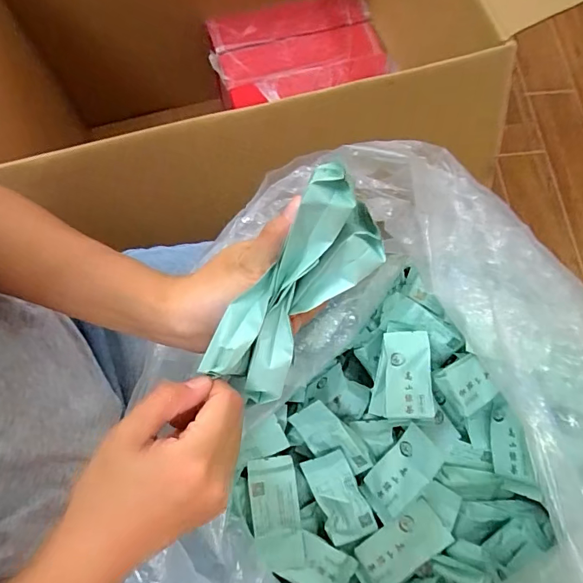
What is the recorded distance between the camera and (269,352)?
0.855ft

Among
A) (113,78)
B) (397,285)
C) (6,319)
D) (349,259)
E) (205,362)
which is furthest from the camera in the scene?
(113,78)

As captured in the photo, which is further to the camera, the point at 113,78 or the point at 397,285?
the point at 113,78

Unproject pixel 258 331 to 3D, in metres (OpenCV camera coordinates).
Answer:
(-0.019, 0.023, 0.252)

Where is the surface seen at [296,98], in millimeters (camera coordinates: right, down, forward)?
(7, -261, 589)

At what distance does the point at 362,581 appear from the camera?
0.506m

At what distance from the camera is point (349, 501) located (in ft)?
1.707

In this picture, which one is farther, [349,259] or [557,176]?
[557,176]

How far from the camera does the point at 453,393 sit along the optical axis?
1.684 ft

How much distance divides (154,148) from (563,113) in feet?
3.956

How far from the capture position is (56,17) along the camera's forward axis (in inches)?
32.75

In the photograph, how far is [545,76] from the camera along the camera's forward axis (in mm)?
1277

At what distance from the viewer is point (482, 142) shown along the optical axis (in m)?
0.670

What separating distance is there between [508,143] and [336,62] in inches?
22.36

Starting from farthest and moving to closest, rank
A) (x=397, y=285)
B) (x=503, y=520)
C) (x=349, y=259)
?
(x=397, y=285) → (x=503, y=520) → (x=349, y=259)

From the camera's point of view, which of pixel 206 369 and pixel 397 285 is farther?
pixel 397 285

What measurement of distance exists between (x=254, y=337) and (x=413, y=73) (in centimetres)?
52.5

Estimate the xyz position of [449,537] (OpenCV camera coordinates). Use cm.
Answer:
(18.1, 28.0, 49.6)

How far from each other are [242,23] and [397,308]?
2.671ft

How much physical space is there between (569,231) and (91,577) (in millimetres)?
1300

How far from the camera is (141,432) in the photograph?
234 mm

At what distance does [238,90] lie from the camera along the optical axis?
3.187 feet
